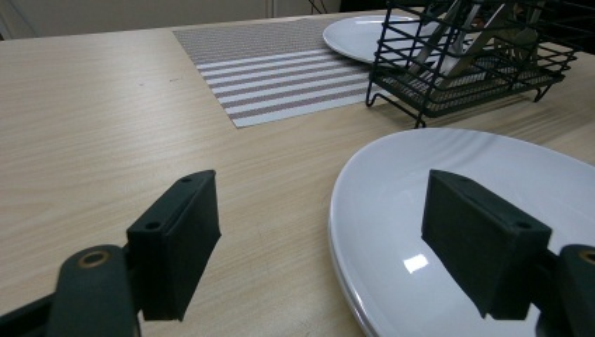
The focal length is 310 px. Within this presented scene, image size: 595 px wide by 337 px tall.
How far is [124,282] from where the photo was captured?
0.054m

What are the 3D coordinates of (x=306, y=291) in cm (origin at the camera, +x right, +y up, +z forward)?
(0.5, -6.1, 15.1)

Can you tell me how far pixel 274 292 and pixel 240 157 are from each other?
0.362ft

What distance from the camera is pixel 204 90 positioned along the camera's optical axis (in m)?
0.310

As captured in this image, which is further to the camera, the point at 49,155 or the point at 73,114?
the point at 73,114

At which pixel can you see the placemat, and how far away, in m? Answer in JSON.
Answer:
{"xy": [281, 69], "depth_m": 0.363}

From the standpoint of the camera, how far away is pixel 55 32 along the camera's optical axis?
128.6cm

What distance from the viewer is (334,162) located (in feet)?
0.761

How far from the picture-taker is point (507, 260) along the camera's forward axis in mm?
66

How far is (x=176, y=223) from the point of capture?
0.225ft

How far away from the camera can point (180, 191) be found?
0.268 feet

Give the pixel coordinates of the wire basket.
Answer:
(463, 63)

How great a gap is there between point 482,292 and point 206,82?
31.4 centimetres

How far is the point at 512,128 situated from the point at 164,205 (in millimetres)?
324

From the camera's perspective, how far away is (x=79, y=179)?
7.95 inches

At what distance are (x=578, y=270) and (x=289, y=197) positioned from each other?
155 millimetres

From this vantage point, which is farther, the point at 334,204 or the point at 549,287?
the point at 334,204

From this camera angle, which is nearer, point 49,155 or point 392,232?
point 392,232

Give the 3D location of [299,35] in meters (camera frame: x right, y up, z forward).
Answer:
(0.004, 0.207, 0.472)
